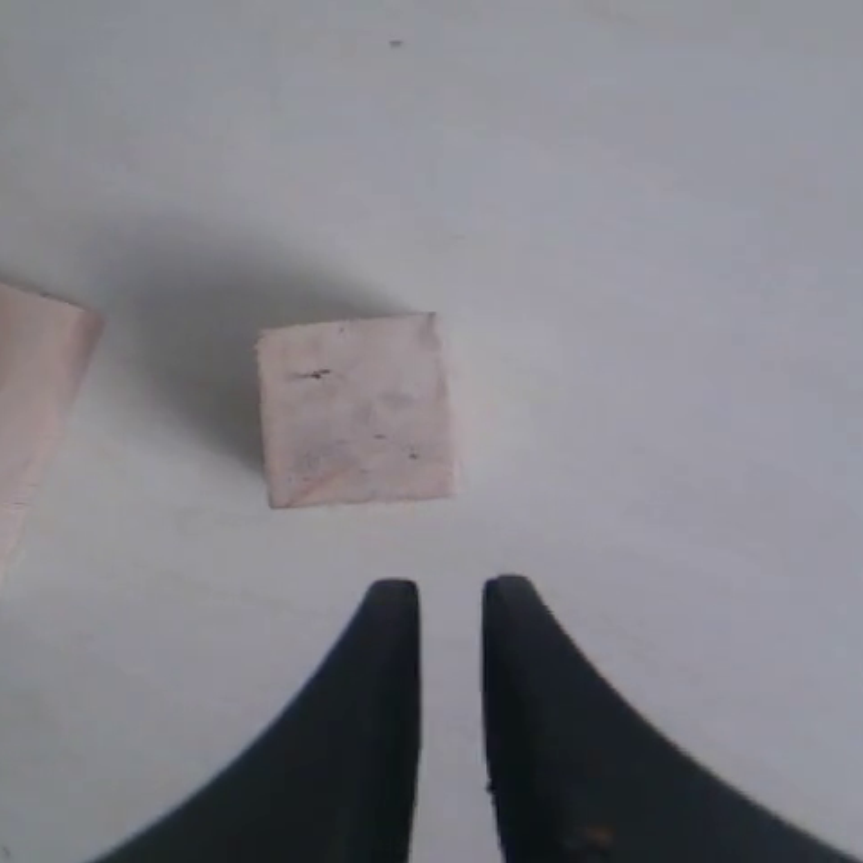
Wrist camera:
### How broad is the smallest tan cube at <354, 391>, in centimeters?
3.9 cm

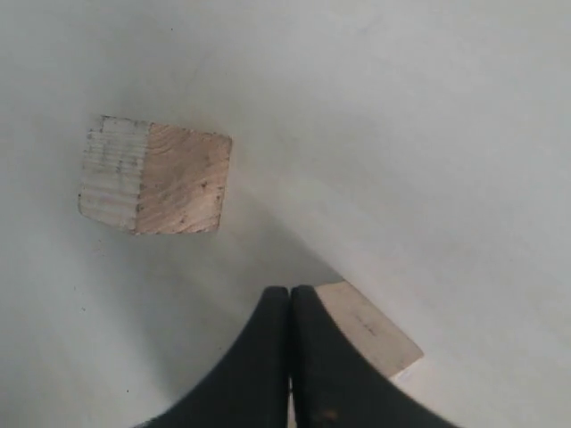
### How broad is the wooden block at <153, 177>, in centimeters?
4.8 cm

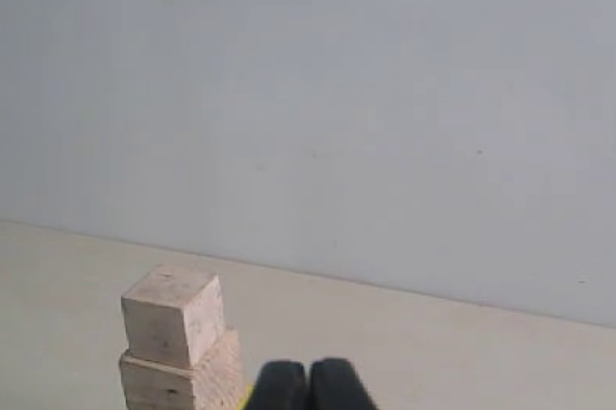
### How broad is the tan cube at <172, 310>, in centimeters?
5.3 cm

